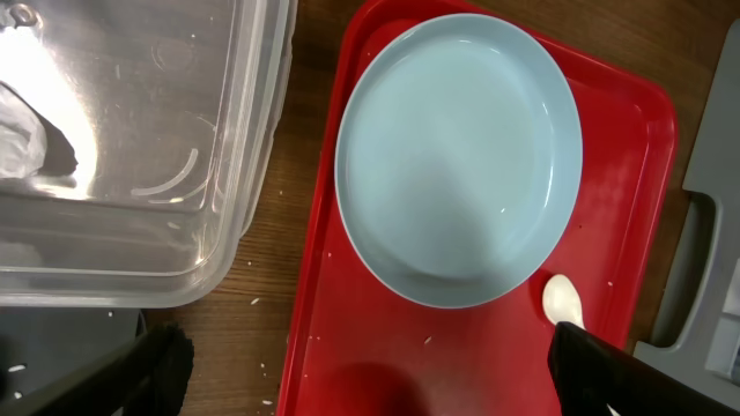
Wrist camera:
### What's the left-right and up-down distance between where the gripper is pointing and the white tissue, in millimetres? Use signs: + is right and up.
[-160, 30]

